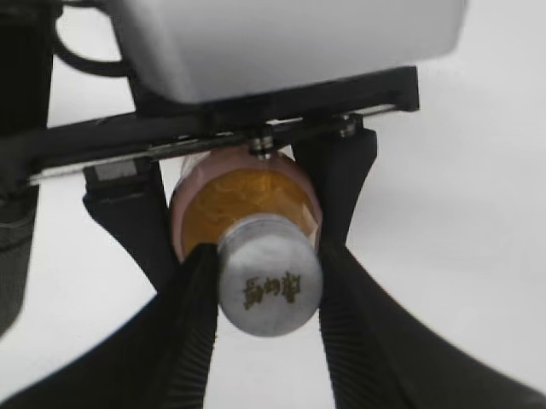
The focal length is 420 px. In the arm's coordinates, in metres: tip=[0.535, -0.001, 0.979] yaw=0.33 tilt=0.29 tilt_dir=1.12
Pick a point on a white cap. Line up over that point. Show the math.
White cap: pixel (269, 285)
Going straight down, the gripper lands at: (270, 276)
Offset right in the image ≈ -0.004 m
Offset up in the image ≈ 0.004 m
Image right, in the arm's axes = (cos(yaw), sin(yaw)) = (cos(0.33), sin(0.33)) = (0.946, 0.324)
Image up, in the arm's axes = (-sin(yaw), cos(yaw)) = (-0.324, 0.946)
Move = offset right * image right + offset up * image up = -0.004 * (0.946, 0.324) + 0.004 * (-0.324, 0.946) = (-0.005, 0.002) m
Goal = tip + move = (0.535, -0.001) + (-0.005, 0.002) = (0.530, 0.001) m
Length of the move = sqrt((-0.005)^2 + 0.002^2) = 0.005 m
Lined up already (within 0.02 m)? 0.005 < 0.02, so yes
